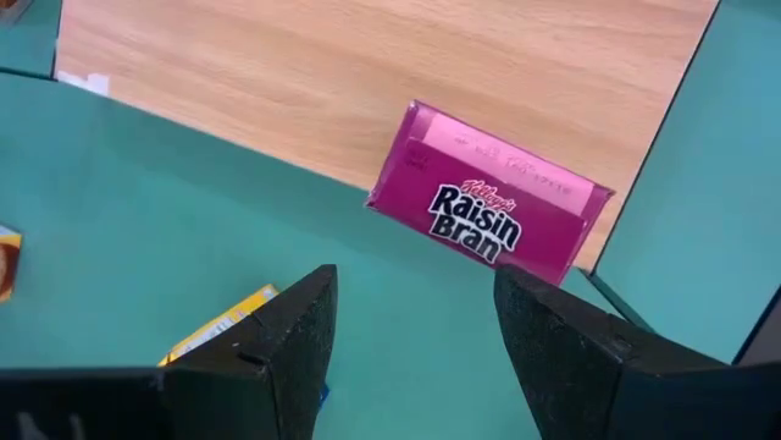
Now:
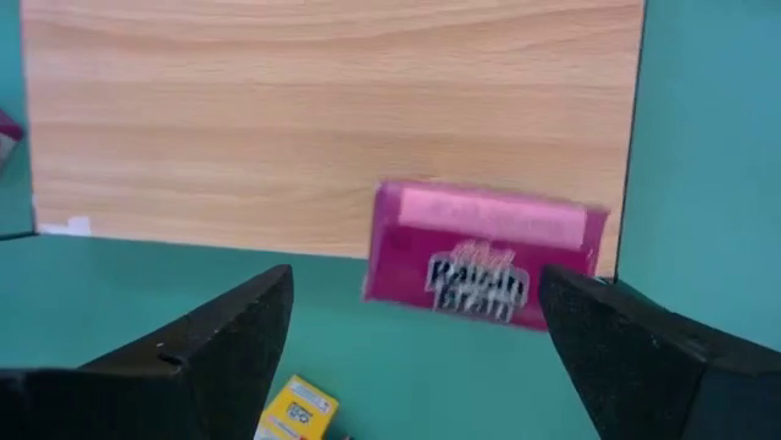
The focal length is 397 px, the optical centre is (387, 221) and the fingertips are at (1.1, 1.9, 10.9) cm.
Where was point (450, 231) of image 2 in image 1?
[469, 164]
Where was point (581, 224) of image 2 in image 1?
[586, 193]
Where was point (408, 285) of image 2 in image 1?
[413, 202]
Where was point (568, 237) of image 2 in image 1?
[571, 202]
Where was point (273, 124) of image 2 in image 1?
[313, 34]
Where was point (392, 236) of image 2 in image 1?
[412, 154]
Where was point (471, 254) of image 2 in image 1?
[478, 192]
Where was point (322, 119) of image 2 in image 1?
[362, 42]
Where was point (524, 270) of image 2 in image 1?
[518, 223]
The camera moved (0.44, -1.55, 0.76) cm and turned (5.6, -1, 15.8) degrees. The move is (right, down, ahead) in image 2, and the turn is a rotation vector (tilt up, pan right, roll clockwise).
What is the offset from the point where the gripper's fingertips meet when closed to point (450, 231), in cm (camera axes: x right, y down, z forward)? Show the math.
Match in image 1: (469, 164)
Lens distortion: small
Corrected for the turn = (469, 164) rotated by (-5.6, 1, -15.8) degrees = (462, 182)
Shift in y = 182 - 231 = -49 px
Pixels from centre = 182 - 221 = -39 px
Depth = (focal length · move down - pixels from centre · move ahead) / shift = (397 · (-1.55) - (-39) · 0.76) / (-49) = (-615.35 - (-29.64)) / (-49) = -585.71 / (-49) = 12.0 cm
Right of the camera = (x - centre x) · depth / focal length = (450 - 387) · 12.0 / 397 = 1.9 cm
Down from the camera = (y - centre y) · depth / focal length = (231 - 221) · 12.0 / 397 = 0.3 cm
Offset = (right, down, depth) - fingertips = (1.9, 0.3, 12.0) - (1.1, 1.9, 10.9) = (0.8, -1.6, 1.1) cm
If I closed now, would that point be between the fingertips? maybe
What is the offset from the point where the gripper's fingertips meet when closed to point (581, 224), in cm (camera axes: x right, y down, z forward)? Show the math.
Match in image 1: (586, 193)
Lens distortion: small
Corrected for the turn = (586, 193) rotated by (-5.6, 1, -15.8) degrees = (583, 177)
Shift in y = 177 - 224 = -47 px
Pixels from centre = 177 - 221 = -44 px
Depth = (focal length · move down - pixels from centre · move ahead) / shift = (397 · (-1.55) - (-44) · 0.76) / (-47) = (-615.35 - (-33.44)) / (-47) = -581.91 / (-47) = 12.4 cm
Right of the camera = (x - centre x) · depth / focal length = (581 - 387) · 12.4 / 397 = 6.1 cm
Down from the camera = (y - centre y) · depth / focal length = (224 - 221) · 12.4 / 397 = 0.1 cm
Offset = (right, down, depth) - fingertips = (6.1, 0.1, 12.4) - (1.1, 1.9, 10.9) = (5.0, -1.8, 1.5) cm
If I closed now, would that point be between the fingertips? no
